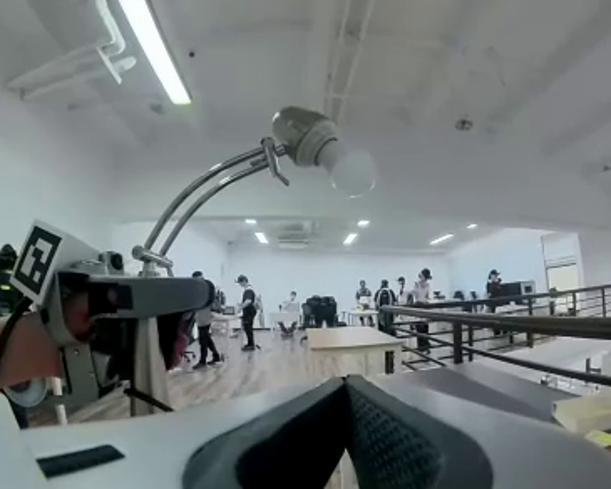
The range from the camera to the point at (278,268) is 557cm.
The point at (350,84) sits 252cm from the camera.
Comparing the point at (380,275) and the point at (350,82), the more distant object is the point at (380,275).
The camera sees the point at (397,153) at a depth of 338cm.
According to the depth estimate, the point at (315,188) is 331cm from the camera.
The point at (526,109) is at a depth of 257cm.
